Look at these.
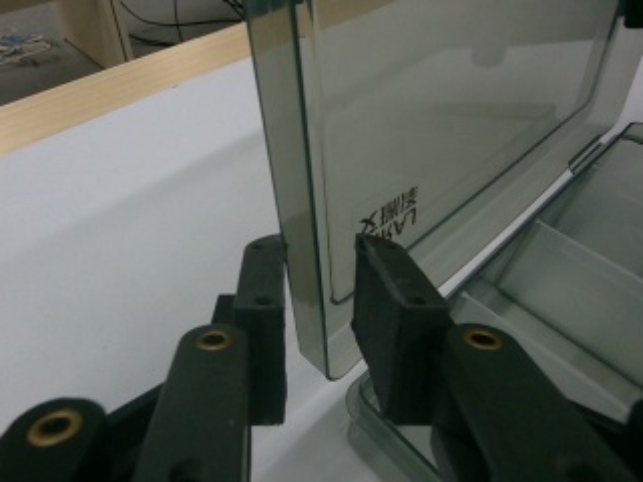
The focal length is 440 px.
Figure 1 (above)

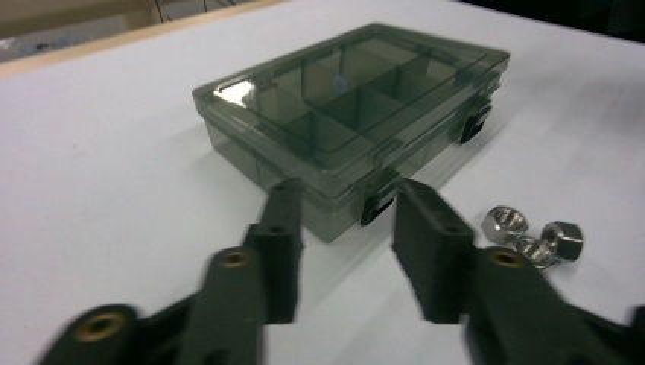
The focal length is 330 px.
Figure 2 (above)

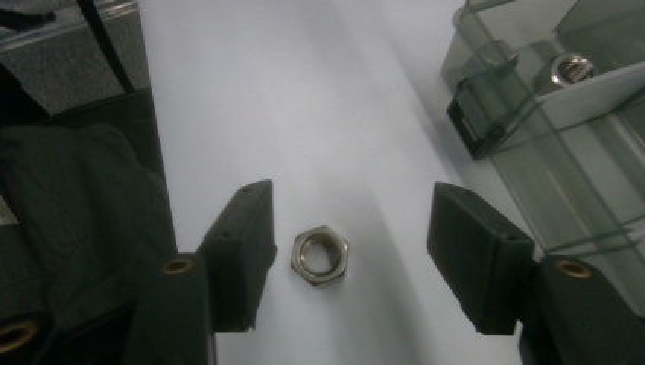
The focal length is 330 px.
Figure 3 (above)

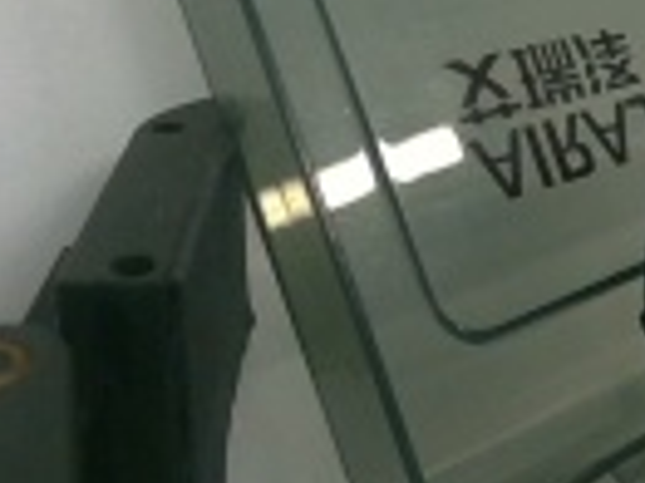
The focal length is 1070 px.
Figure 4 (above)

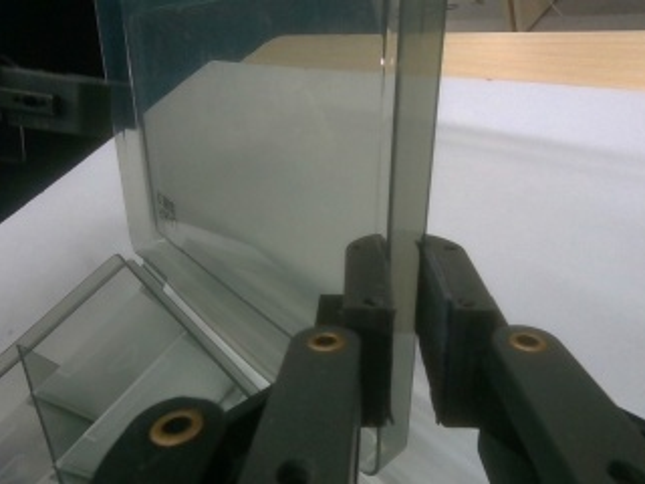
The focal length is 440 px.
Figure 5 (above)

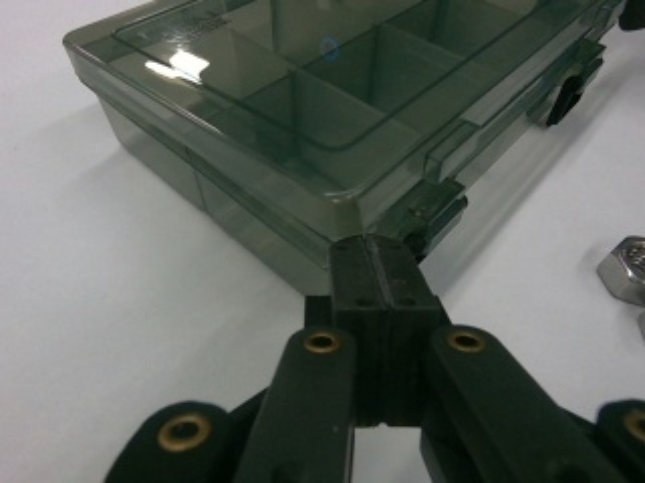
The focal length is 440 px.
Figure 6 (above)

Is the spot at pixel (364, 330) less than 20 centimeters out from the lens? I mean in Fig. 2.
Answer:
Yes
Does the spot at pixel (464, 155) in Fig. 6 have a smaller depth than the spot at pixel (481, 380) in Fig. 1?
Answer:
No
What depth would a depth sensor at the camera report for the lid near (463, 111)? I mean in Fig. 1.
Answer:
About 14.3 centimeters
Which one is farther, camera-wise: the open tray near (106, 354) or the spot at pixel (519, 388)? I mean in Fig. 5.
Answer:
The open tray near (106, 354)
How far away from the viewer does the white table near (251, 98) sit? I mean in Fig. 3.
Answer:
About 16.1 centimeters
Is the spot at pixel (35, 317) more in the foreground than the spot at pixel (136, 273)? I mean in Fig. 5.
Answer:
No
